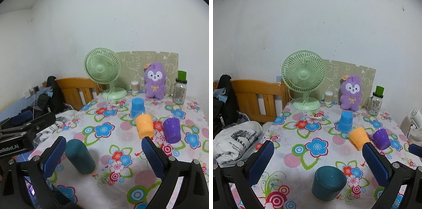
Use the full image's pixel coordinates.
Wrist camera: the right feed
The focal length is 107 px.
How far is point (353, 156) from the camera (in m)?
0.339
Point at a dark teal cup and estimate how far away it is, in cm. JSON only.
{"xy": [328, 183], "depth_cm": 15.8}
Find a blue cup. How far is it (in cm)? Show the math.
Location: (345, 121)
Endpoints: (341, 132), (350, 111)
Size in the image = √((350 − 341)² + (132 − 111)²) = 23 px
Physical size ≈ 9.7 cm
Distance from the camera = focal length × physical size / size in the image = 107 × 9.7 / 23 = 45.1 cm
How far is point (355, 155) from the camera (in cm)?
34.6
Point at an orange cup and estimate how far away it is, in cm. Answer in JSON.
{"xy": [359, 138], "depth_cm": 35.7}
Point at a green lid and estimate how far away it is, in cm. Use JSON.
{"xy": [379, 90], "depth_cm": 55.0}
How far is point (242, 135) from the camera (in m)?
0.463
